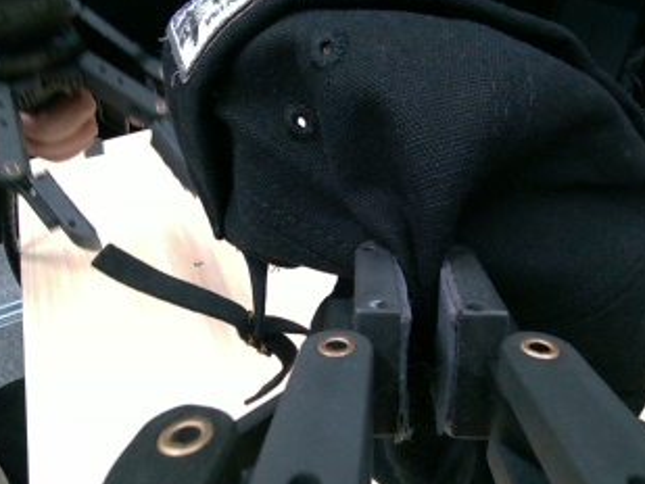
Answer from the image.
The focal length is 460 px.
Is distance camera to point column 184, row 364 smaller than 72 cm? yes
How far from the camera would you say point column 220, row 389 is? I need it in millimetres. Maybe 320 mm.
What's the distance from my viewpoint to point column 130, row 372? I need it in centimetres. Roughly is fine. Looks like 34 cm.
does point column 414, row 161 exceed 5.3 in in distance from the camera no
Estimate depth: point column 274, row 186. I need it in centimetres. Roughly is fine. Looks like 12 cm.
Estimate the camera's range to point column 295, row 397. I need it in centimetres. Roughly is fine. 6 cm, roughly.
